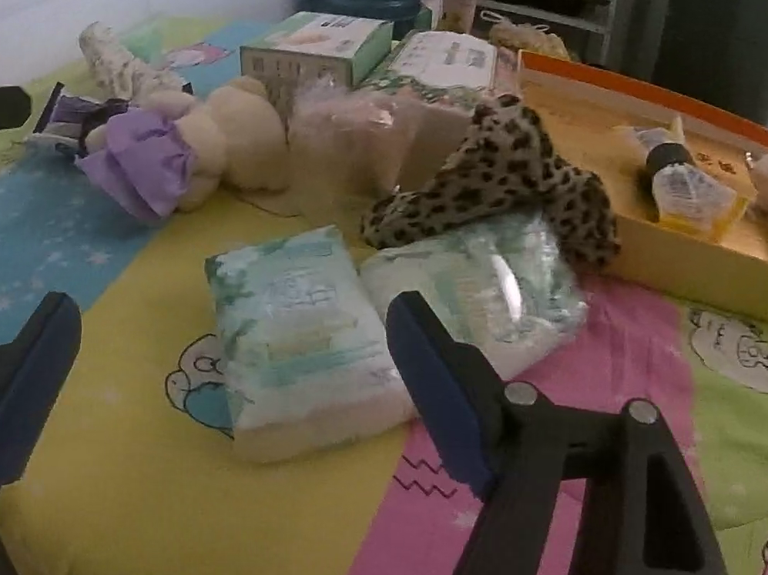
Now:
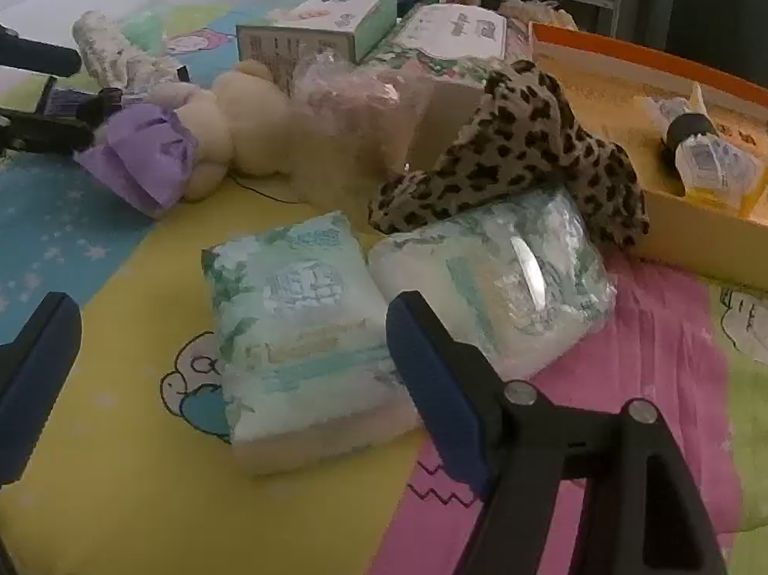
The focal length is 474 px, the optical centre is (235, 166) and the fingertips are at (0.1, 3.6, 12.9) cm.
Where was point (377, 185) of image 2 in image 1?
[369, 202]
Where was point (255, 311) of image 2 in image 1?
[255, 314]
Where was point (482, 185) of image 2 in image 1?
[466, 206]
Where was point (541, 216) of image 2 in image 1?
[519, 236]
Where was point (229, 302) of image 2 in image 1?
[231, 306]
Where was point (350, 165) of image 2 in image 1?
[344, 183]
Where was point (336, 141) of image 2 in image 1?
[331, 160]
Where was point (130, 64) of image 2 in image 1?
[135, 76]
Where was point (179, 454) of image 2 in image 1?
[182, 446]
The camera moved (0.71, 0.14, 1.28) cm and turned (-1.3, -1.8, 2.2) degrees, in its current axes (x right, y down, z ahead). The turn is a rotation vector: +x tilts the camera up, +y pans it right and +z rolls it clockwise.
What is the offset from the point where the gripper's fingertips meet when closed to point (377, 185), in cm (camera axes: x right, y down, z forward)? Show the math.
Match in image 1: (369, 202)
Lens distortion: small
Without the rotation = (369, 202) rotated by (1.3, 1.8, -2.2) degrees = (386, 186)
Disparity in x = 386 - 377 = 9 px, too small to triangulate
Depth by eye: about 18.6 cm
Right of the camera = (x - centre x) * depth / focal length = (377 - 235) * 18.6 / 474 = 5.6 cm
Down from the camera = (y - centre y) * depth / focal length = (185 - 166) * 18.6 / 474 = 0.7 cm
Offset = (right, down, depth) - fingertips = (5.6, 0.7, 18.6) - (0.1, 3.6, 12.9) = (5.5, -2.9, 5.7) cm
Is that point where the fingertips would close? no
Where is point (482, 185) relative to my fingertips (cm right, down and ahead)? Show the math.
Match in image 1: (466, 206)
Lens distortion: too large to triangulate
Depth by eye: about 13.3 cm
Right of the camera: about 7.7 cm
Down from the camera: about 0.6 cm
Offset = (right, down, depth) - fingertips = (7.7, 0.6, 13.3) - (0.1, 3.6, 12.9) = (7.6, -3.0, 0.4) cm
Is that point where the fingertips would close? no
